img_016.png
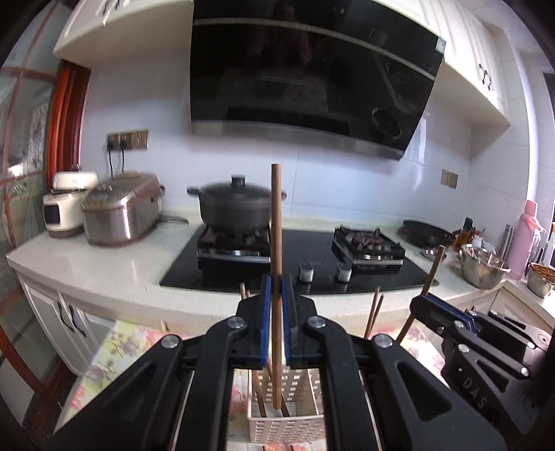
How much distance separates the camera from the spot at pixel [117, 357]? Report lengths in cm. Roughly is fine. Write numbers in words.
twenty-nine centimetres
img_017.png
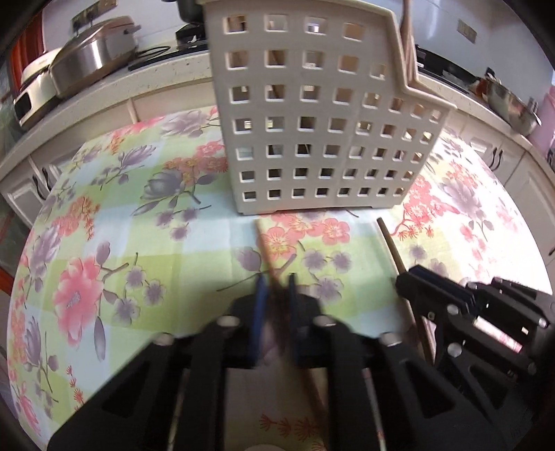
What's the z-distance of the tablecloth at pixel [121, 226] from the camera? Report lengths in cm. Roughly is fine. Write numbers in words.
sixteen centimetres
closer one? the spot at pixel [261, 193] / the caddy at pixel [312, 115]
the caddy at pixel [312, 115]
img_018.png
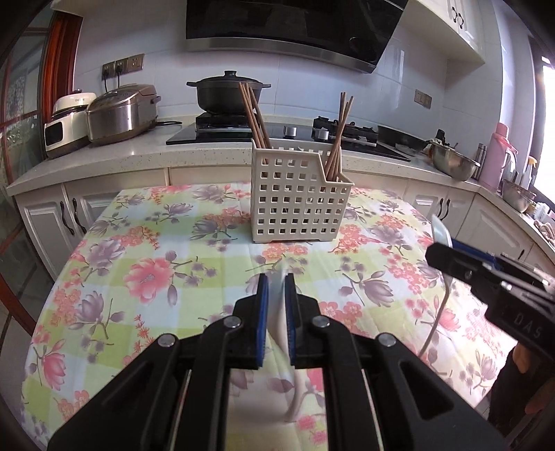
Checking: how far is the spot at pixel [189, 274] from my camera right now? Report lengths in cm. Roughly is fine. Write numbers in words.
twenty-six centimetres
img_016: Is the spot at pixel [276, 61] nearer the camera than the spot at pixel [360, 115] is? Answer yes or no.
yes
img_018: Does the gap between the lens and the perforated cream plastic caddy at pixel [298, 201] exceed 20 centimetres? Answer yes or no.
yes
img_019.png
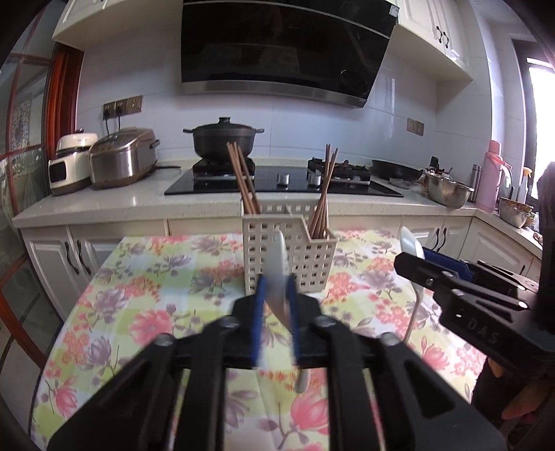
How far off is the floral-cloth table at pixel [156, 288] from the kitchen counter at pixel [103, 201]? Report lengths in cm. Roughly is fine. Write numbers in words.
thirty-nine centimetres
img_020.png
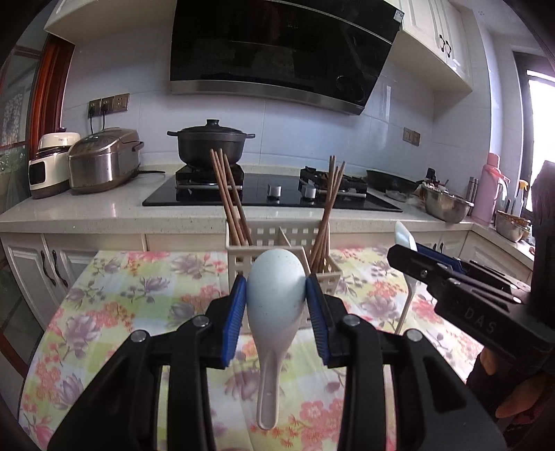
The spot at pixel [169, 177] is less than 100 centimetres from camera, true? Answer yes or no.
yes
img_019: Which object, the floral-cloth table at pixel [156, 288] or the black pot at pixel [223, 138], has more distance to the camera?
the black pot
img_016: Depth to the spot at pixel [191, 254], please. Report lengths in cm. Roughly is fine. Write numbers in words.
fifty-eight centimetres
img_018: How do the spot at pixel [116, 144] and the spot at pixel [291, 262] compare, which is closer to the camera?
the spot at pixel [291, 262]
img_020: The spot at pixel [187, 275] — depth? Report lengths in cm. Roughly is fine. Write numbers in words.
thirty-nine centimetres
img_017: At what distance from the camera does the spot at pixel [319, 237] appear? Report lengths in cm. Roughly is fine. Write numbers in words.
fifteen centimetres
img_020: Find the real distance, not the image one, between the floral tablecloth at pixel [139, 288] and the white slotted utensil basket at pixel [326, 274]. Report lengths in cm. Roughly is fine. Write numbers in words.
thirty-two centimetres
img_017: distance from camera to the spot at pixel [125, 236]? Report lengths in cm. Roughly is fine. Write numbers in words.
fifteen centimetres
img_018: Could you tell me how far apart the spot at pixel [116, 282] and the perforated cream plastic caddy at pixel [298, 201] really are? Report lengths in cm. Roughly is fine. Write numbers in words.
twenty-eight centimetres
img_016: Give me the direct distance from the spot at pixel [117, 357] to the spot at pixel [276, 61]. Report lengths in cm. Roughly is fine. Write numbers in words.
ninety centimetres
